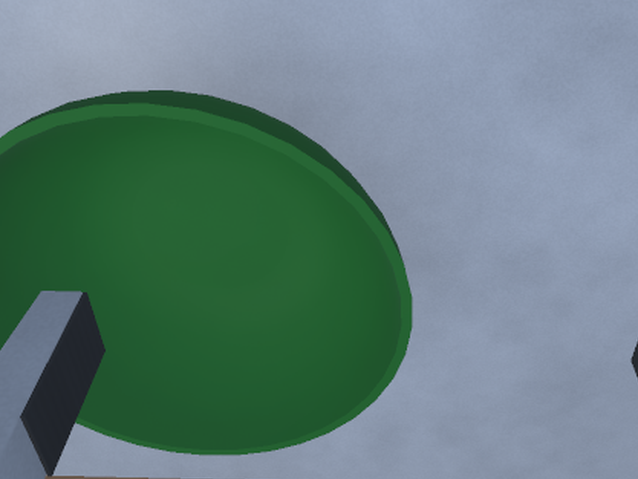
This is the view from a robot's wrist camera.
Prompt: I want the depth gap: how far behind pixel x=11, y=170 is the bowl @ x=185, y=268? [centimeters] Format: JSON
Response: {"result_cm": 4.7}

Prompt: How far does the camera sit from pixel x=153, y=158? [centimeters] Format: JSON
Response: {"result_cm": 21.0}

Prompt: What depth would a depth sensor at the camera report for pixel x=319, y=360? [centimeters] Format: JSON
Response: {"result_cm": 23.1}

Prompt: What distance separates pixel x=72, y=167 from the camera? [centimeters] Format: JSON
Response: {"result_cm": 20.5}

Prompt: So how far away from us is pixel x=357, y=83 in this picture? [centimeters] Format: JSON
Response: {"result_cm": 19.4}

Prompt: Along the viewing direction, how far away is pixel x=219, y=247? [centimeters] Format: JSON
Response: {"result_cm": 22.9}

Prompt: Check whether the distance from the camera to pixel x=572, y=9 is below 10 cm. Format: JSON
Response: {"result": false}

